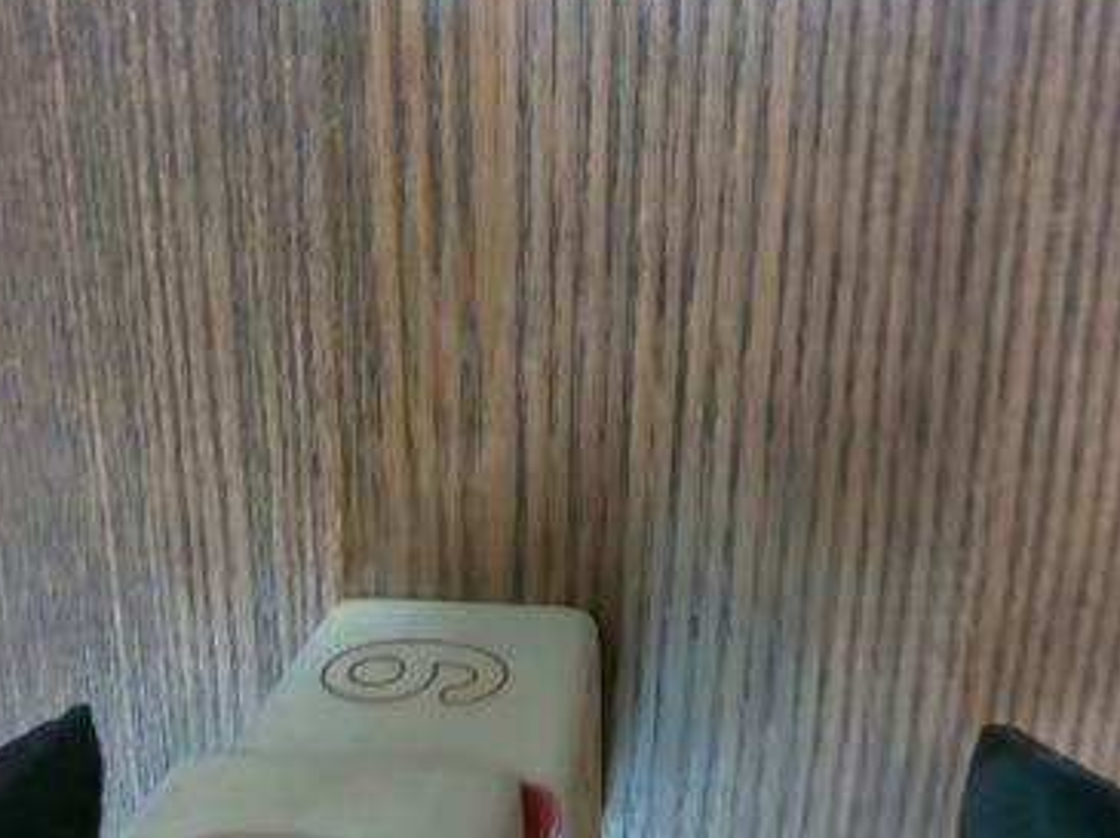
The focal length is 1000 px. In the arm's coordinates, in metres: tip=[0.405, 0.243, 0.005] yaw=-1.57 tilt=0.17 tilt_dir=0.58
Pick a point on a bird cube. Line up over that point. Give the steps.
Bird cube: pixel (428, 682)
Going straight down, the gripper lands at: (528, 774)
Error right in the image ≈ -0.010 m
Error up in the image ≈ 0.010 m
Image right, in the arm's axes = (cos(yaw), sin(yaw)) = (cos(-1.57), sin(-1.57)) = (0.001, -1.000)
Image up, in the arm's axes = (-sin(yaw), cos(yaw)) = (1.000, 0.001)
Move = error right * image right + error up * image up = -0.010 * (0.001, -1.000) + 0.010 * (1.000, 0.001) = (0.010, 0.010) m
New position = tip + move = (0.405, 0.243) + (0.010, 0.010) = (0.415, 0.253) m
Distance to move = sqrt(0.010^2 + 0.010^2) = 0.014 m
Already lined up (within 0.02 m)? 0.014 < 0.02, so yes
